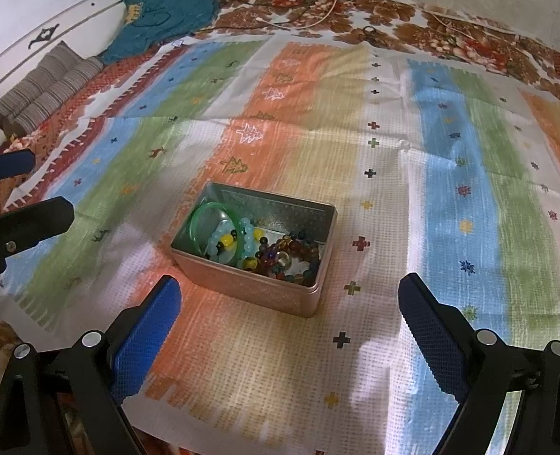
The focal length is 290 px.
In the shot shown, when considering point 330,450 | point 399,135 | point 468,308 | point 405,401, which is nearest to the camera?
point 330,450

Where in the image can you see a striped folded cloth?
(42, 88)

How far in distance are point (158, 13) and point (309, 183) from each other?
90.2 centimetres

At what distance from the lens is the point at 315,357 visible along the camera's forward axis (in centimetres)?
24.3

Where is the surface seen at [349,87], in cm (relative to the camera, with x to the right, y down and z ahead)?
(13.3, -26.8, 49.9)

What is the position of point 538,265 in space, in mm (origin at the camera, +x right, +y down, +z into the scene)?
(339, 60, 266)

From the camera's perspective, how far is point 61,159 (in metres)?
0.45

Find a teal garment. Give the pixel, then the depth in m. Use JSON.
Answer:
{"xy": [164, 4], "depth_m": 0.747}

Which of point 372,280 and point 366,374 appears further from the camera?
point 372,280

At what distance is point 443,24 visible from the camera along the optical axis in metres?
0.64

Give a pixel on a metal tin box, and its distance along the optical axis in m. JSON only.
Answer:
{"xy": [248, 288], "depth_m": 0.256}

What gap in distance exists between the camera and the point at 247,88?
51.8 cm

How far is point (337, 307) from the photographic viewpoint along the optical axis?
0.27 metres

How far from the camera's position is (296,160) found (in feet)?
1.32

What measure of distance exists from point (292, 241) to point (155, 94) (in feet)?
1.58

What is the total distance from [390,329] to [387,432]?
0.10 metres

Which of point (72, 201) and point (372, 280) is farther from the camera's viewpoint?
point (72, 201)

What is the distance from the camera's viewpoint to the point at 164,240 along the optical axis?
1.077 ft

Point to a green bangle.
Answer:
(206, 217)

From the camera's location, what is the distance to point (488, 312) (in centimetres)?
24.8

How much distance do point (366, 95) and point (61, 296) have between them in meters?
0.58
